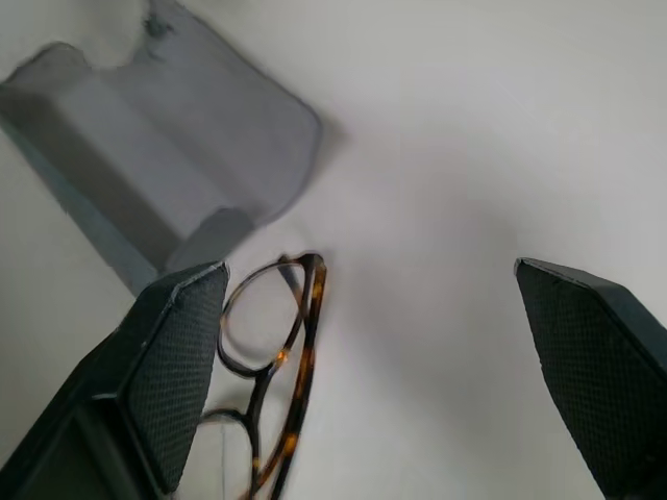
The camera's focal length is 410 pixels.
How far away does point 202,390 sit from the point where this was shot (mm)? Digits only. 83
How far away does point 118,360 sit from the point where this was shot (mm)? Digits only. 60
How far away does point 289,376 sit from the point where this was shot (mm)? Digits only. 174
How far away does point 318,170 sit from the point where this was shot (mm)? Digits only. 213
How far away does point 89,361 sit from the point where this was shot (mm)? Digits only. 62
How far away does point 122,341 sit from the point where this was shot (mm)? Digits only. 64
